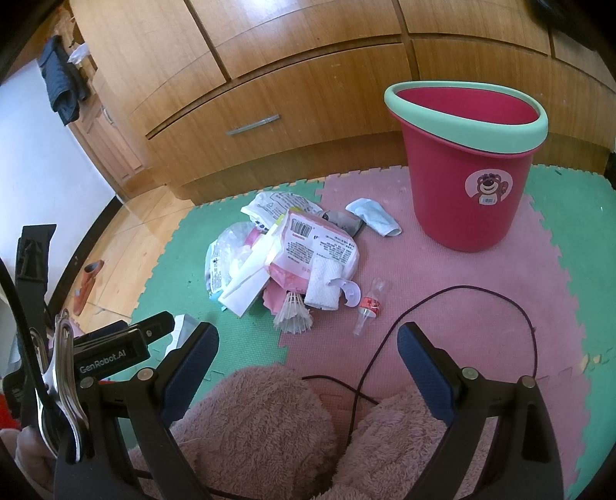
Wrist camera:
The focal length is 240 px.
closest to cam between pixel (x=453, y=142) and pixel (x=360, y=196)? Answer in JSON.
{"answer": "pixel (x=453, y=142)"}
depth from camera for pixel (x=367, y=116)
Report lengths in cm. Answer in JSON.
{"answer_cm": 46.0}
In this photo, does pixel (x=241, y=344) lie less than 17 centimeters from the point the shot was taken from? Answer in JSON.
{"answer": false}
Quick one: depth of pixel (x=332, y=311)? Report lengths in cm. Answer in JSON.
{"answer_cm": 39.9}
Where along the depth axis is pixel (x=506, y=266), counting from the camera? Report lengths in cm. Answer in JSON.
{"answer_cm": 32.0}
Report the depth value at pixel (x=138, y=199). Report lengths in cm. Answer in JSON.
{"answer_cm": 146.6}
